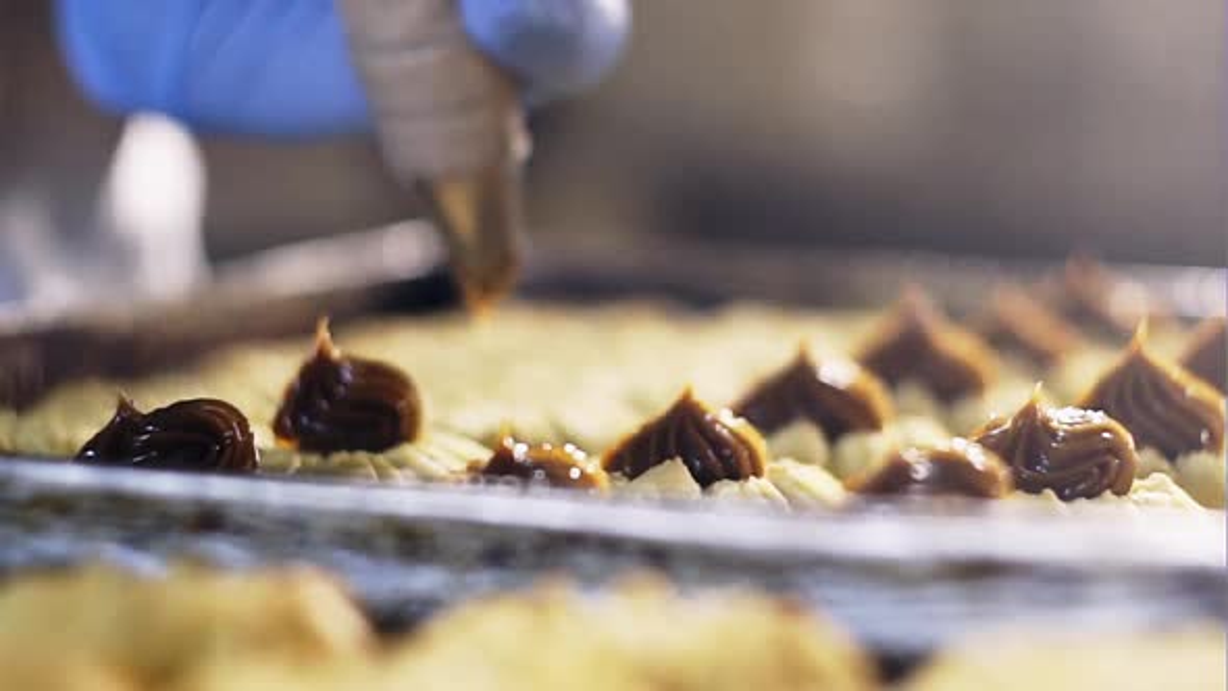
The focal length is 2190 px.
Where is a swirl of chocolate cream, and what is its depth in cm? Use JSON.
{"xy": [175, 438], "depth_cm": 31.2}
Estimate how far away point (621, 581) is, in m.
0.25
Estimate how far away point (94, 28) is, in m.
0.41
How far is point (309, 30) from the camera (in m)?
0.39
